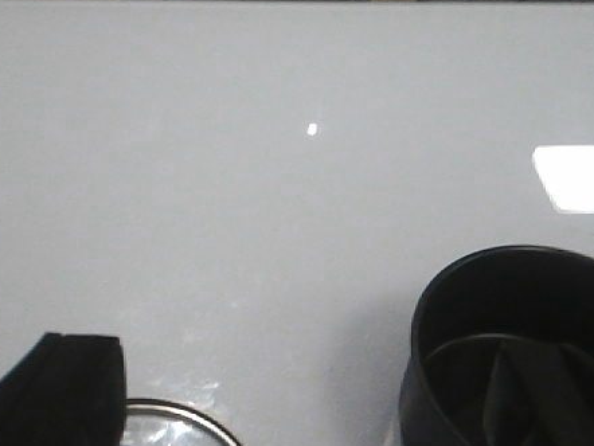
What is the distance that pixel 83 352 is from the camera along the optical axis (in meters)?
0.09

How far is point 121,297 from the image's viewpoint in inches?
19.18

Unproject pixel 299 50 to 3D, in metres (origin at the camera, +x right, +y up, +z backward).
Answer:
(0.002, 0.195, -0.746)

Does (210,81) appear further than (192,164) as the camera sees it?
Yes

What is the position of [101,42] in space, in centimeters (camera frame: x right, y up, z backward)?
(-21.5, 19.8, -73.2)

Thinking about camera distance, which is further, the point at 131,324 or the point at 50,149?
the point at 50,149

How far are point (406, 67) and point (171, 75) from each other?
0.26 m

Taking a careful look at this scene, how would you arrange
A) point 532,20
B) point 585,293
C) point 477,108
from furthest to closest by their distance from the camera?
point 532,20 → point 477,108 → point 585,293

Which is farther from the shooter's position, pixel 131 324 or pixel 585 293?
pixel 131 324

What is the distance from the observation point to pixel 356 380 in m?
0.45

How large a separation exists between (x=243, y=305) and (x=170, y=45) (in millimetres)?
372

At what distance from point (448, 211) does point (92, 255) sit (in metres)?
0.30

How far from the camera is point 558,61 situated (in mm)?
759

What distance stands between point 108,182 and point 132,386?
0.679 ft

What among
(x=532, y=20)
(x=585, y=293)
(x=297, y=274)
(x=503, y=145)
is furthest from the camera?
(x=532, y=20)

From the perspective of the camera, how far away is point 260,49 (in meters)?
0.74

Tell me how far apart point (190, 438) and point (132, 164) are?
0.27 m

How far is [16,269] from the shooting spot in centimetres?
50.2

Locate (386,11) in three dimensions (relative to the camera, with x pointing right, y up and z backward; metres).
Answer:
(0.111, 0.261, -0.819)

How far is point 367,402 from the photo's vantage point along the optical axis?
0.43m

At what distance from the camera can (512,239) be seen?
0.55 meters

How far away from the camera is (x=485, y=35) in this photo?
2.595 feet

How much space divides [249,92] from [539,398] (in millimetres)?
621
